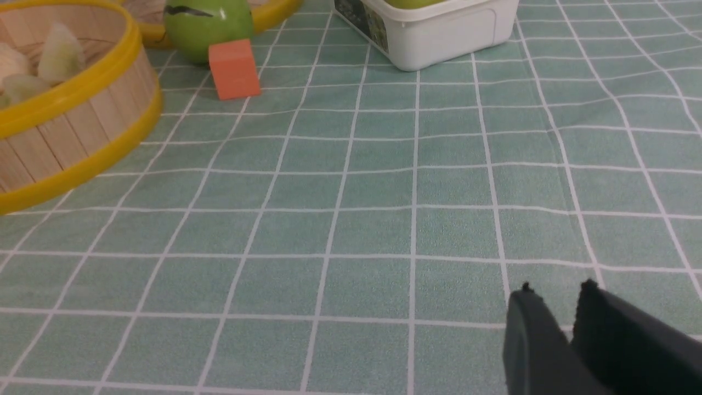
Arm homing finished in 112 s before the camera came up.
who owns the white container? Can't tell who owns it from a photo.
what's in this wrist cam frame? A table with a green cloth with a pale grid pattern, with yellow-rimmed round containers, a green item, an orange-red block and a white container near the far side, plus dark gripper fingers at the bottom right.
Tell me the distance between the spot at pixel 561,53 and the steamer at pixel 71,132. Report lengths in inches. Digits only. 14.9
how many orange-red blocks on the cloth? just one
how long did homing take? 112 s
